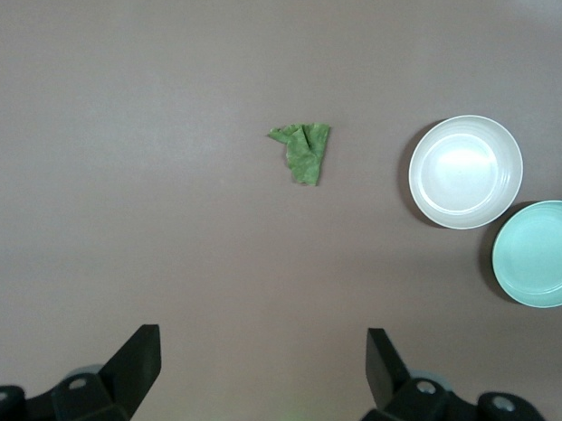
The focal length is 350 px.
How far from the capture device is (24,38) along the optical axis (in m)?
0.620

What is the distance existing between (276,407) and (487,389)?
0.417m

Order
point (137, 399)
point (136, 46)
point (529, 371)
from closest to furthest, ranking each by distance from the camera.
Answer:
point (137, 399) < point (136, 46) < point (529, 371)

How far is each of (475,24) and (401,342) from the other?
0.590m

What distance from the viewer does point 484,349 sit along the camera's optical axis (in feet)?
2.185

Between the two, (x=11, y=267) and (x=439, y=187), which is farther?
(x=11, y=267)

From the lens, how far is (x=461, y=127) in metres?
0.604

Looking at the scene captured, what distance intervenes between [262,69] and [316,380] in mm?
597

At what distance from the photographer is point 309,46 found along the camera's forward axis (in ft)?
1.997

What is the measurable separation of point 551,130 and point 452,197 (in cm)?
21.0

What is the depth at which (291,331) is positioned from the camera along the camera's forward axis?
0.673m

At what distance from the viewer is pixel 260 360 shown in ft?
2.236

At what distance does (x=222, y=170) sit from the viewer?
0.639 m

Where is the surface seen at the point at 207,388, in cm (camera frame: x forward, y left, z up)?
(69.3, 14.5, -35.5)

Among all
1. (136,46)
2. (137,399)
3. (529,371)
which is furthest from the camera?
(529,371)

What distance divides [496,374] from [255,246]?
0.533m

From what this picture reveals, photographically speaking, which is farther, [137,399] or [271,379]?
[271,379]

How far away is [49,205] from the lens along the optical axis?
25.82 inches

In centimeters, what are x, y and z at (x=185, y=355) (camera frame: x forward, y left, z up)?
(68.5, 18.8, -28.5)

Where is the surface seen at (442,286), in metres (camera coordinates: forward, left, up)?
(0.654, -0.304, -0.144)

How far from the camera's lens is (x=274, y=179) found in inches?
25.14

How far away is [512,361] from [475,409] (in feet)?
2.393

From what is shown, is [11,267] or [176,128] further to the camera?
[11,267]
